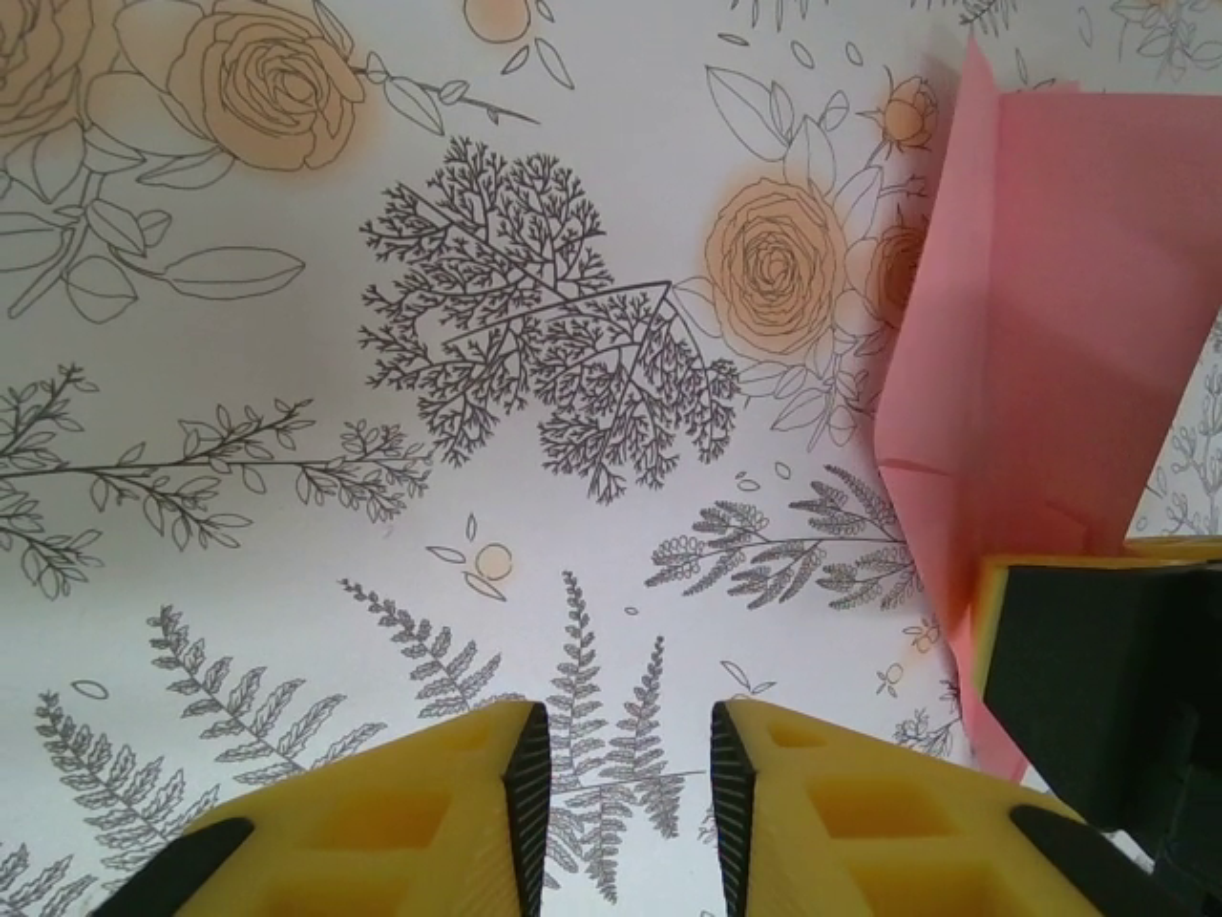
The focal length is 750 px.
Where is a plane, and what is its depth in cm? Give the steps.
Pixel: (1070, 344)
Edges: (886, 380), (1160, 450)
Size in pixels = √((1160 - 886)² + (450 - 380)²) = 283 px
Physical size ≈ 6.3 cm
Depth = focal length · physical size / size in pixels = 750 · 6.3 / 283 = 16.7 cm
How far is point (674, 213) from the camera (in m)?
0.156
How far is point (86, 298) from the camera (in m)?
0.112
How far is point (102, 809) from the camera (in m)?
0.120
